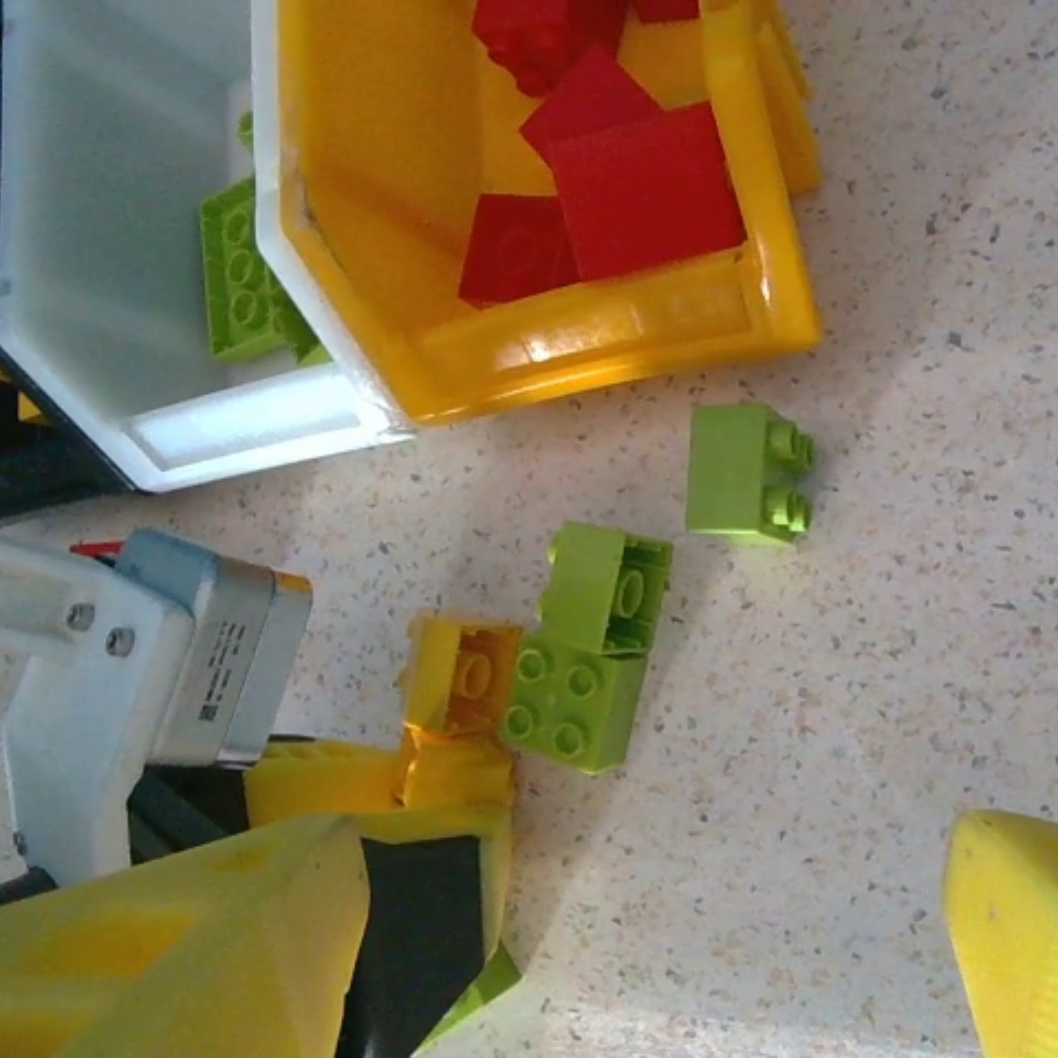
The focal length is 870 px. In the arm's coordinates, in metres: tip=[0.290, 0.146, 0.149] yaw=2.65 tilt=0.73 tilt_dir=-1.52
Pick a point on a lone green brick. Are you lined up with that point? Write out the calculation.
Lone green brick: at (748, 468)
Spot straight below the gripper: (882, 747)
Gap right in the image ≈ -0.022 m
Gap up in the image ≈ 0.067 m
Image right, in the arm's axes = (cos(yaw), sin(yaw)) = (cos(2.65), sin(2.65)) = (-0.882, 0.472)
Image up, in the arm's axes = (-sin(yaw), cos(yaw)) = (-0.472, -0.882)
Move = gap right · image right + gap up · image up = -0.022 · (-0.882, 0.472) + 0.067 · (-0.472, -0.882) = (-0.012, -0.069) m
Target = tip + move = (0.290, 0.146) + (-0.012, -0.069) = (0.278, 0.077) m
Distance to move = √((-0.012)² + (-0.069)²) = 0.070 m
Lined up (within 0.02 m)? 0.070 ≥ 0.02, so no
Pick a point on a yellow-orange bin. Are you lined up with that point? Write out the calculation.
Yellow-orange bin: at (781, 245)
Spot straight below the gripper: (882, 747)
Gap right in the image ≈ -0.007 m
Gap up in the image ≈ 0.112 m
Image right, in the arm's axes = (cos(yaw), sin(yaw)) = (cos(2.65), sin(2.65)) = (-0.882, 0.472)
Image up, in the arm's axes = (-sin(yaw), cos(yaw)) = (-0.472, -0.882)
Move = gap right · image right + gap up · image up = -0.007 · (-0.882, 0.472) + 0.112 · (-0.472, -0.882) = (-0.047, -0.102) m
Target = tip + move = (0.290, 0.146) + (-0.047, -0.102) = (0.243, 0.044) m
Distance to move = √((-0.047)² + (-0.102)²) = 0.112 m
Lined up (within 0.02 m)? 0.112 ≥ 0.02, so no
